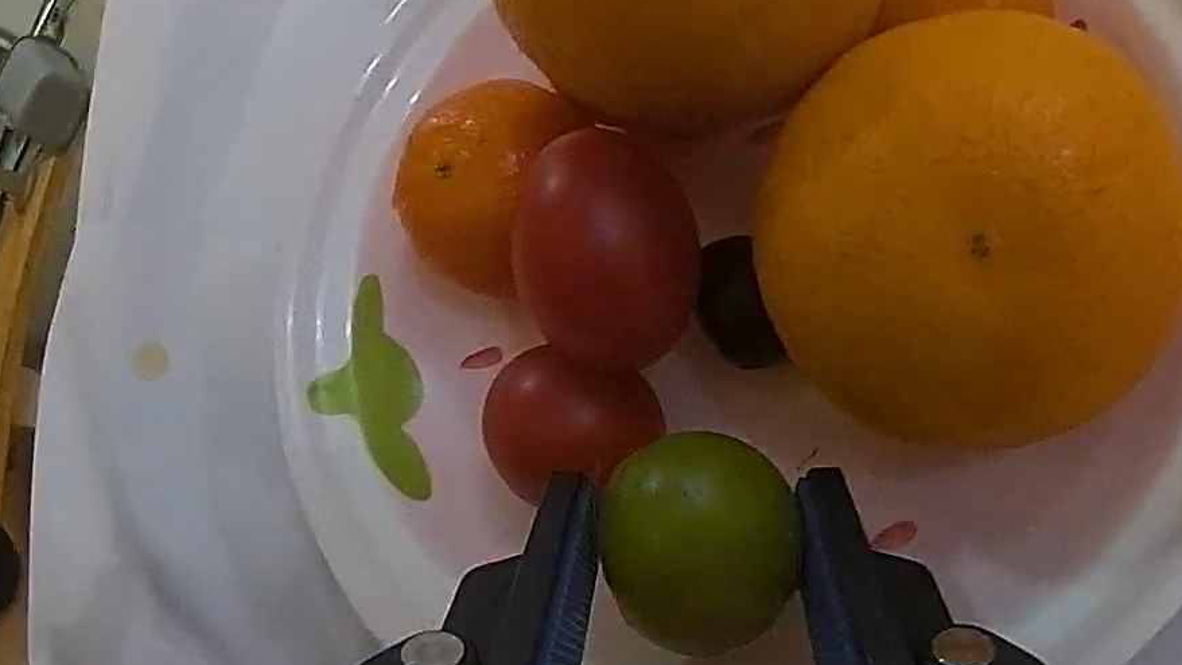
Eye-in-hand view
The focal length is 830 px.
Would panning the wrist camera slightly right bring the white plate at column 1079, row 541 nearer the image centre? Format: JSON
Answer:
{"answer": "yes"}
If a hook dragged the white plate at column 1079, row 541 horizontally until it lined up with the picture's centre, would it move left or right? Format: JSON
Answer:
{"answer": "left"}
